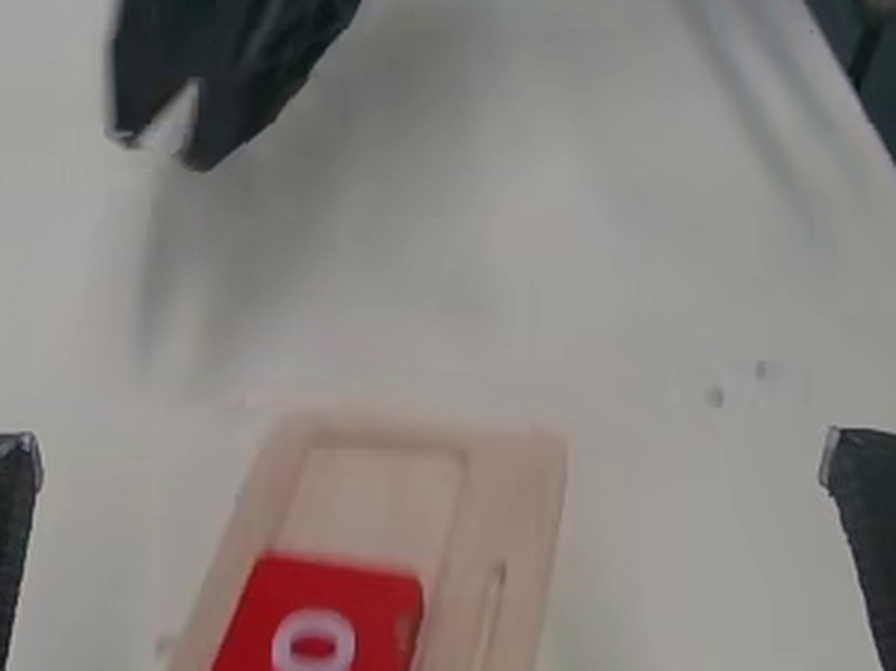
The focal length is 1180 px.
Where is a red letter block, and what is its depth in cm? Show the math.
Pixel: (323, 634)
Edges: (230, 624), (410, 662)
Size in the image = √((410 - 230)² + (662 - 624)²) = 184 px
Real size ≈ 2.8 cm
Distance from the camera = focal length × real size / size in the image = 1180 × 2.8 / 184 = 18.0 cm
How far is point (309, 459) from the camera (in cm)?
22.3
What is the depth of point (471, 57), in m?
0.346
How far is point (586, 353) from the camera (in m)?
0.249
